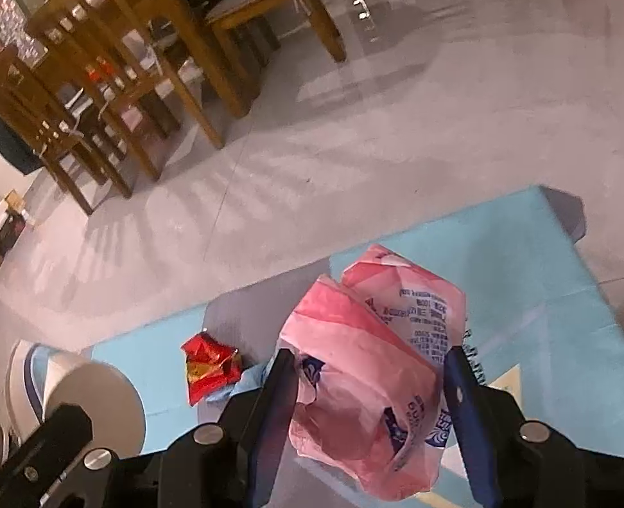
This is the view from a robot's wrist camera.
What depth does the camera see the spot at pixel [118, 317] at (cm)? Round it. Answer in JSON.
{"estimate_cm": 113}
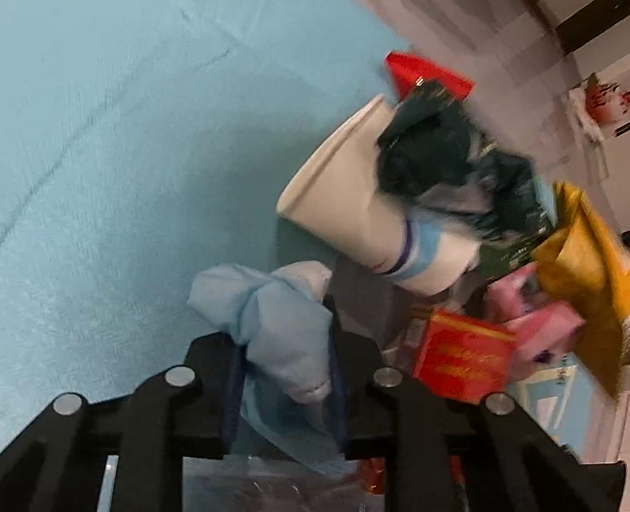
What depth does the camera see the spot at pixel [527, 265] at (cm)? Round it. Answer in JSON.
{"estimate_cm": 21}
